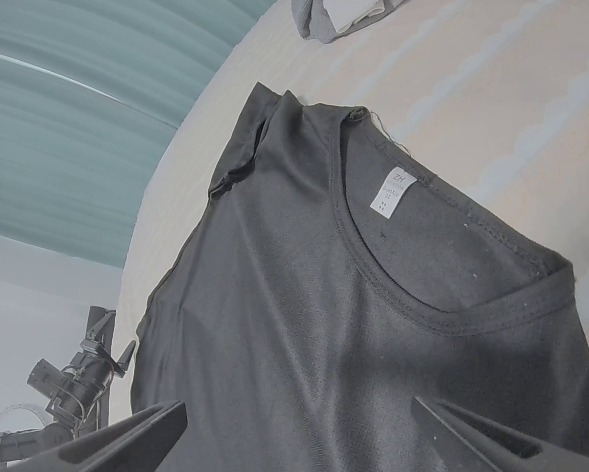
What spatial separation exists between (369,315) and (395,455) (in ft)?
0.25

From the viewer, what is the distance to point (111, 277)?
7.161 ft

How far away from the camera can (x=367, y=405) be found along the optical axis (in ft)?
0.37

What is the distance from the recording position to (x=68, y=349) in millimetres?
1547

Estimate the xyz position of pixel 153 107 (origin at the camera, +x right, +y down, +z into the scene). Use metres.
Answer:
(-0.856, -0.818, 1.350)

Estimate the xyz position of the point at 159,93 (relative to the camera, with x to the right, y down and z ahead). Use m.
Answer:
(-0.786, -0.878, 1.295)

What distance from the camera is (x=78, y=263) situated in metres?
1.99

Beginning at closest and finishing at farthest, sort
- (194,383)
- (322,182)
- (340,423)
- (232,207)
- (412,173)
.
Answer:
(340,423)
(412,173)
(322,182)
(194,383)
(232,207)

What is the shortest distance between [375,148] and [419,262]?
93 millimetres

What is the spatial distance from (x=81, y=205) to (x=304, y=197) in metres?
2.30

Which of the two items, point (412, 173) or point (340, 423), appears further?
point (412, 173)

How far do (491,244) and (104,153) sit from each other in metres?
2.05

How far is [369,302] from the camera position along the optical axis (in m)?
0.14

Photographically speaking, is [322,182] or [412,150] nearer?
[412,150]

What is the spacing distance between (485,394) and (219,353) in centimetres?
22.5

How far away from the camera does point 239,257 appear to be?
0.847 feet

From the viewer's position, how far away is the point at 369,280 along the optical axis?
0.14 m

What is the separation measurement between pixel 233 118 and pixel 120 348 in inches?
30.84

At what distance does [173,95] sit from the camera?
1.33 metres

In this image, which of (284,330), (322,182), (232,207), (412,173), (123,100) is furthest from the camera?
(123,100)

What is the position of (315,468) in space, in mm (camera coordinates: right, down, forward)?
(14, 139, 110)

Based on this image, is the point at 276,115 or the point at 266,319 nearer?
the point at 266,319

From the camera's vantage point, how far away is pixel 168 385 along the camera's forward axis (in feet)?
0.96
